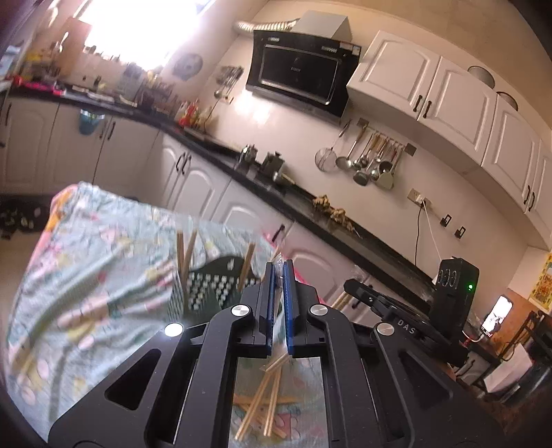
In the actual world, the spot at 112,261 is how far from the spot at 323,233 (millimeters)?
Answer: Approx. 722 mm.
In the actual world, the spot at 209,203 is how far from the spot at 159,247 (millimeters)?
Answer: Approx. 653 mm.
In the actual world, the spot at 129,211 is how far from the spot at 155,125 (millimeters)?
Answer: Approx. 1075 mm.
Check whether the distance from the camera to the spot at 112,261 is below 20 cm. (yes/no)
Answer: No.
